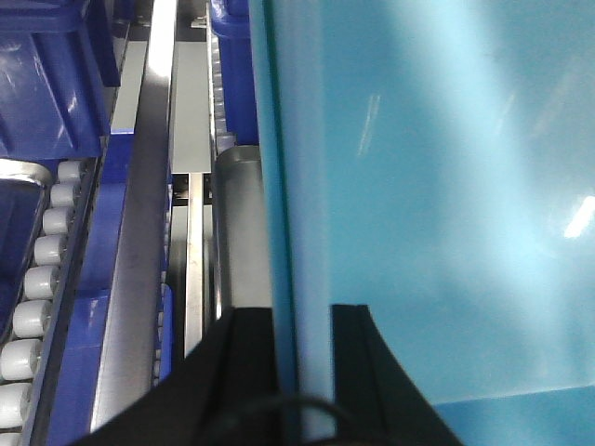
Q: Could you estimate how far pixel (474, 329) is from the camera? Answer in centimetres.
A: 21 cm or so.
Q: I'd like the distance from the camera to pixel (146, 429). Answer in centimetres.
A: Approximately 7 cm.
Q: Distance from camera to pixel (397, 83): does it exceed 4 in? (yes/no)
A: yes
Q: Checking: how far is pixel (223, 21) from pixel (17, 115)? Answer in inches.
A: Straight line: 9 in.
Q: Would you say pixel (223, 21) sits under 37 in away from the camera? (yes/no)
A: yes
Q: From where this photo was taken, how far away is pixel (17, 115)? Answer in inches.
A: Approximately 17 in.
